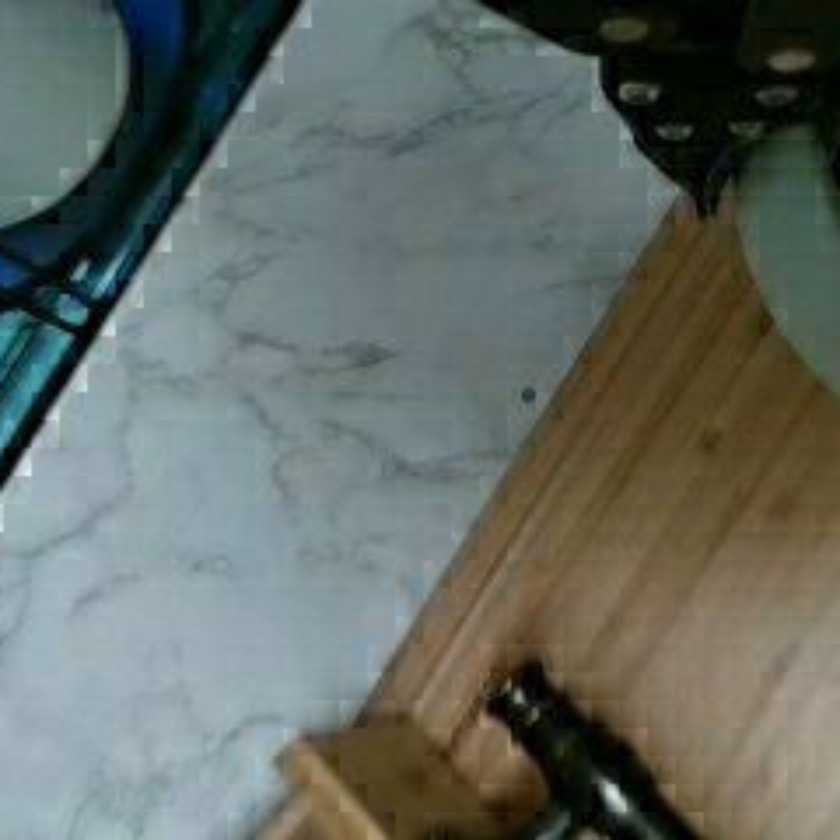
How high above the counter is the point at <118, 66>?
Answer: 0.017 meters
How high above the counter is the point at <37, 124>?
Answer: 0.040 meters
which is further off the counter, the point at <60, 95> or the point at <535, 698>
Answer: the point at <535, 698>
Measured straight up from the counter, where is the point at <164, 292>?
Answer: 0.000 meters
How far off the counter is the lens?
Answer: 0.420 meters
